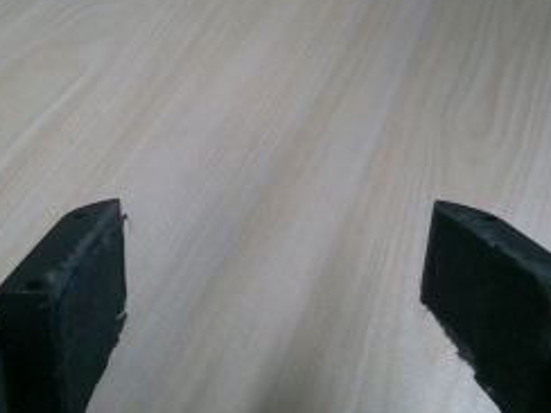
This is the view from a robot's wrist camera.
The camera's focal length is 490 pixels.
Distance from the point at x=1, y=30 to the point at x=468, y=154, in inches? 8.3 in
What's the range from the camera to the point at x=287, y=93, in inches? 8.1 in
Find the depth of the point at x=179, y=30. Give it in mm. 224 mm
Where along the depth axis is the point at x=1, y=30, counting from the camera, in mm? 217 mm
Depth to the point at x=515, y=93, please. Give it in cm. 21.5 cm
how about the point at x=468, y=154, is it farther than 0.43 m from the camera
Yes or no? no
